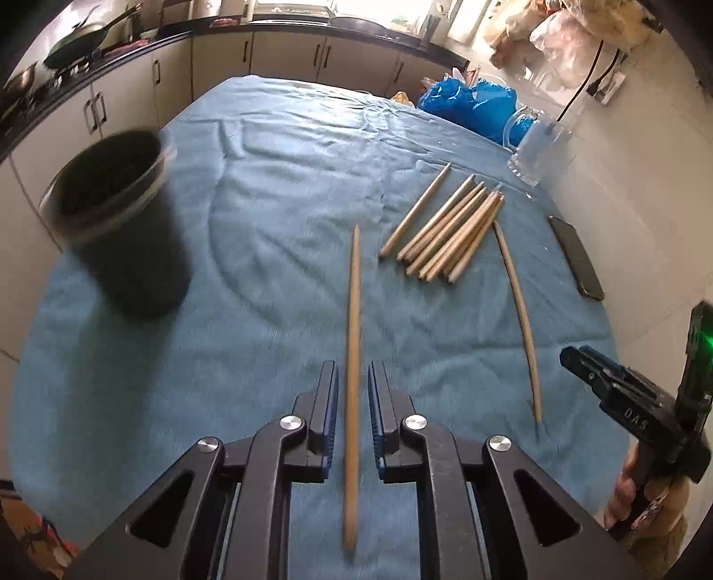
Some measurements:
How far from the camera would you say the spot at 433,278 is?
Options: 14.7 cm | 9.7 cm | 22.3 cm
22.3 cm
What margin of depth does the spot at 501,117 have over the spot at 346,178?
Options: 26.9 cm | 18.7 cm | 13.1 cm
26.9 cm
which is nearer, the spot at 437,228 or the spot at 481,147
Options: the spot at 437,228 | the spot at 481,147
the spot at 437,228
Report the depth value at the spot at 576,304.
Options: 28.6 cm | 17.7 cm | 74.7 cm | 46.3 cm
28.6 cm
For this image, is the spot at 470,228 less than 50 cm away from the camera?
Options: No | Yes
Yes
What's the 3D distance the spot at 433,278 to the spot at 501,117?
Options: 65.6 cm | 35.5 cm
65.6 cm
